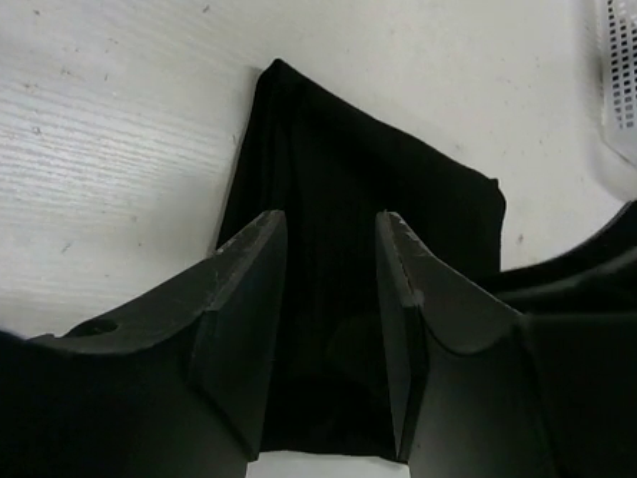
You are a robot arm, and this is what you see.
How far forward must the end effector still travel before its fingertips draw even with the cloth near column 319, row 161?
Along the gripper's pointing direction, the cloth near column 319, row 161 lies ahead of the fingertips by 10.2 cm.

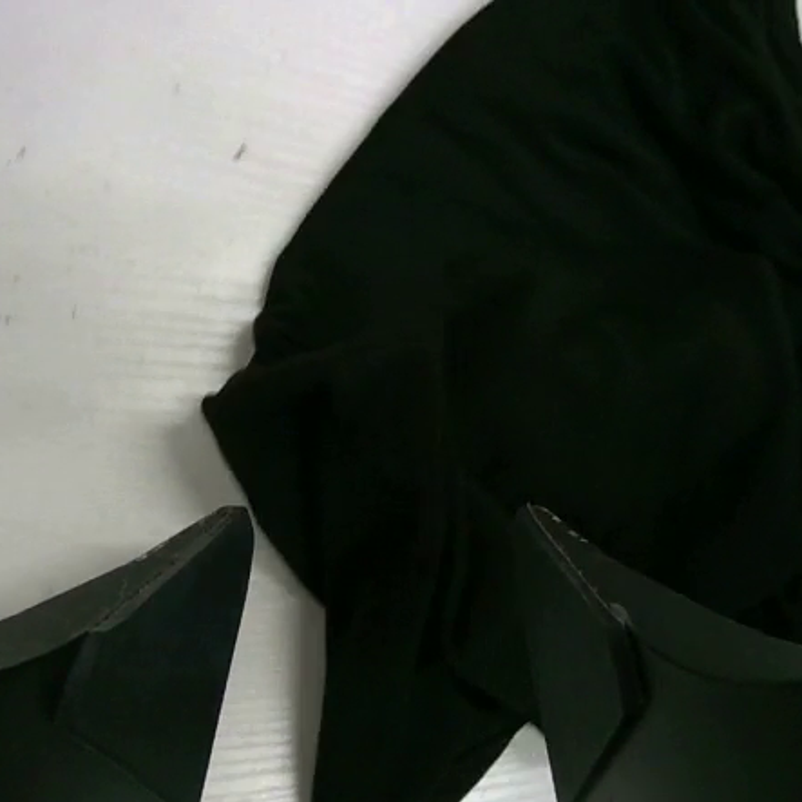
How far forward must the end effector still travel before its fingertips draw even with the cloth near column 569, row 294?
Along the gripper's pointing direction, the cloth near column 569, row 294 lies ahead of the fingertips by 10.0 cm.

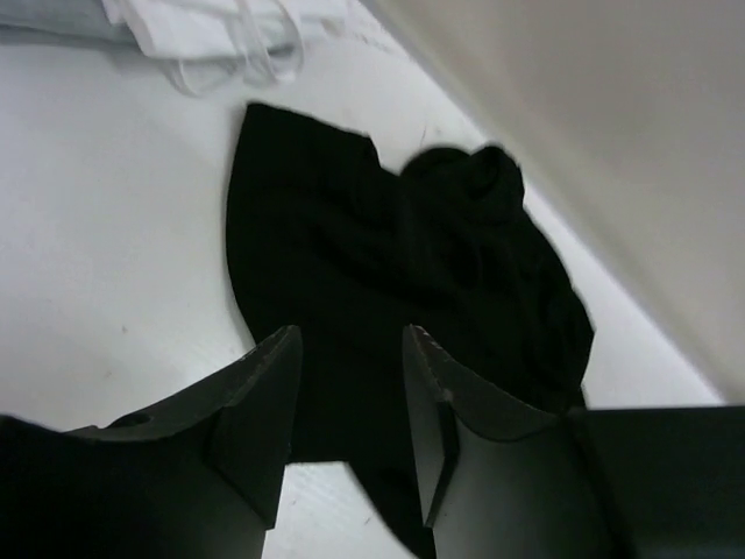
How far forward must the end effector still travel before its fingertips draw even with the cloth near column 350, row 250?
Along the gripper's pointing direction, the cloth near column 350, row 250 lies ahead of the fingertips by 14.2 cm.

